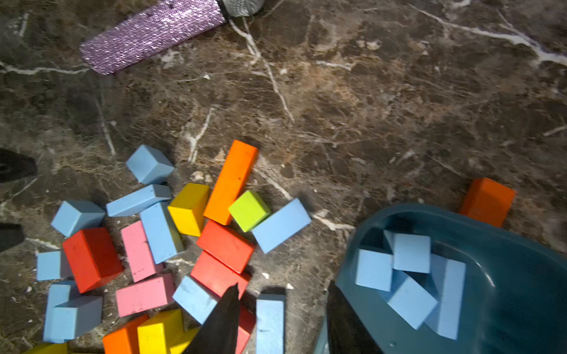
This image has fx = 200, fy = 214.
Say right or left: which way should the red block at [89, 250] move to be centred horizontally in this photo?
right
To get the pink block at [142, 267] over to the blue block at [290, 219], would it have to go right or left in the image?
right
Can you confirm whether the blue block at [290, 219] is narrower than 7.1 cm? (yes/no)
yes
